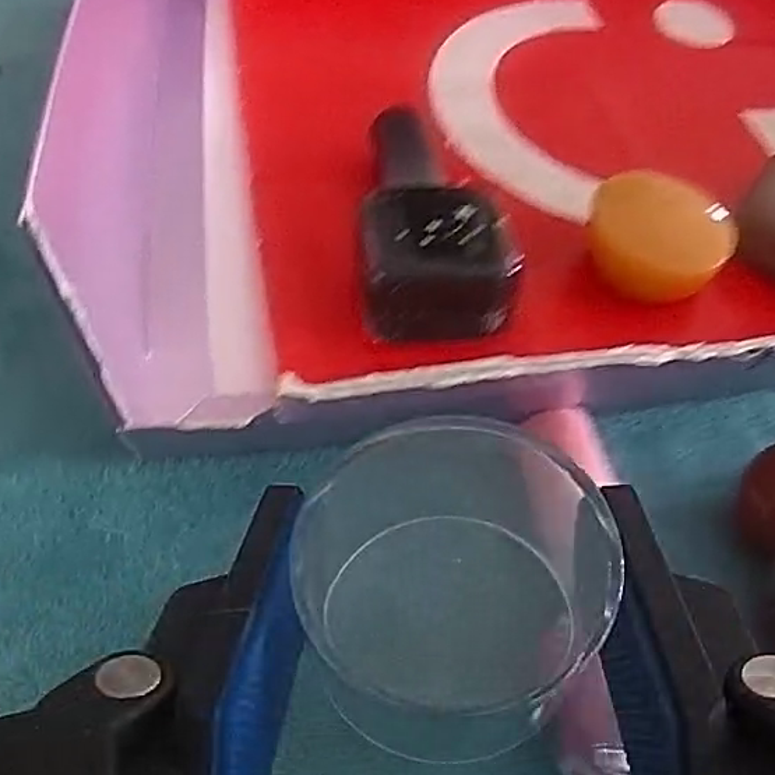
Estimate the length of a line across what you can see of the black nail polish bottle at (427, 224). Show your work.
Real size ≈ 3.3 cm
Edge pixels: (359, 224), (504, 224)
Size in pixels = 504 - 359 = 145 px
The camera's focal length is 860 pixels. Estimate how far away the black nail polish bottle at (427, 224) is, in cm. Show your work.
Distance from the camera = focal length · real size / size in pixels = 860 · 3.3 / 145 = 19.6 cm
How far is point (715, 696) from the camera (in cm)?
7.5
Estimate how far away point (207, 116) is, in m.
0.247
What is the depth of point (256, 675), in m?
0.081
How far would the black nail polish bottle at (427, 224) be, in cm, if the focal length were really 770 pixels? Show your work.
Distance from the camera = focal length · real size / size in pixels = 770 · 3.3 / 145 = 17.5 cm
